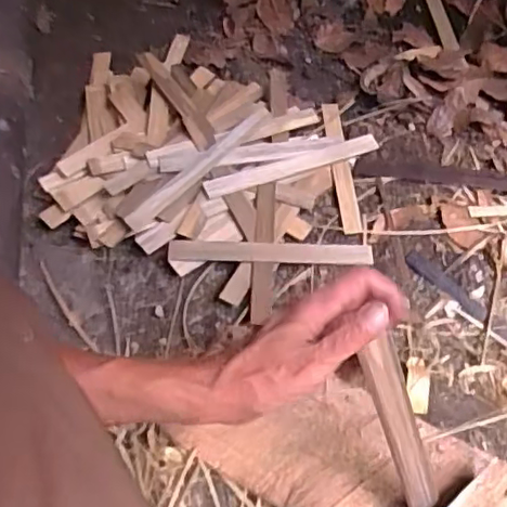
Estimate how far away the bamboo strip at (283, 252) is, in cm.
72.7
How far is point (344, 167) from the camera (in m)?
0.807
